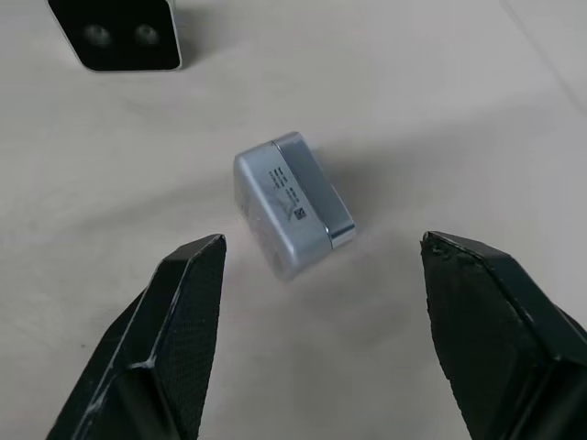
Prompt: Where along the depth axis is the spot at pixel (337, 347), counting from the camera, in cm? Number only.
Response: 11.2

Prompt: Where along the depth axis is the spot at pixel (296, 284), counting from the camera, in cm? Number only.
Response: 12.5

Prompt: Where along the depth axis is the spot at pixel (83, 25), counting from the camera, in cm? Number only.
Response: 13.2

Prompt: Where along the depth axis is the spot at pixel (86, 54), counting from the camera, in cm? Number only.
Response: 14.2

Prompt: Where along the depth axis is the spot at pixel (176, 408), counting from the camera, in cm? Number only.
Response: 6.3

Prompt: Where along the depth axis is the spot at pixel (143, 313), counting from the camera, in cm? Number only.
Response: 6.4

